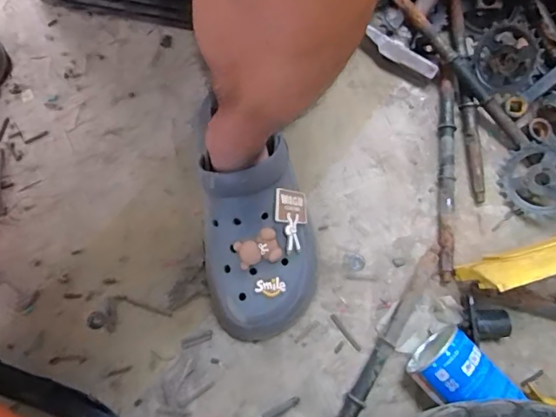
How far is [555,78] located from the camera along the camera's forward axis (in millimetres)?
571

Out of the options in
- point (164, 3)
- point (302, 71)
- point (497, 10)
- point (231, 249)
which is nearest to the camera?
point (302, 71)

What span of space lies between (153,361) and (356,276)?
226mm

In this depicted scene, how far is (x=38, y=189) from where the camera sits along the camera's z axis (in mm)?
545

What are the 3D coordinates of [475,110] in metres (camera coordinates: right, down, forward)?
(0.236, -0.119, 0.581)

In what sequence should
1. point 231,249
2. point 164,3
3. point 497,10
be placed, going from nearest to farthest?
point 231,249 < point 164,3 < point 497,10

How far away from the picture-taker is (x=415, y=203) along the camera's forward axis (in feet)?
1.849

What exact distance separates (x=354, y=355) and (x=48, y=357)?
30.7cm

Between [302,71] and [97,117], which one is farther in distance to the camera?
[97,117]

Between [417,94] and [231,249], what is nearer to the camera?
[231,249]

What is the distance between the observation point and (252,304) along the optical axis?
0.475 metres

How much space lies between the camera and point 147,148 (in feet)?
1.836

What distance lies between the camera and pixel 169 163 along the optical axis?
1.832 feet

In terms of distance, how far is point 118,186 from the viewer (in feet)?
1.806

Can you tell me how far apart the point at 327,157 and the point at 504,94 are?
0.225 metres

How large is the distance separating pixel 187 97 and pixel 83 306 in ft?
0.845

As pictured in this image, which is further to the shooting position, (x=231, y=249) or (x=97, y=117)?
(x=97, y=117)

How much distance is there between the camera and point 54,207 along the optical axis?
21.33 inches

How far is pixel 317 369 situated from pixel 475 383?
0.492ft

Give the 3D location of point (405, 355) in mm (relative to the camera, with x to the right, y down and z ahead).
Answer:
(128, 146, 512)

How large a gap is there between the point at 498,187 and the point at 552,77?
149 millimetres

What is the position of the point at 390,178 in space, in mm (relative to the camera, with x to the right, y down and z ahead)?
(130, -37, 571)

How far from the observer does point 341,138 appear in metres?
0.580
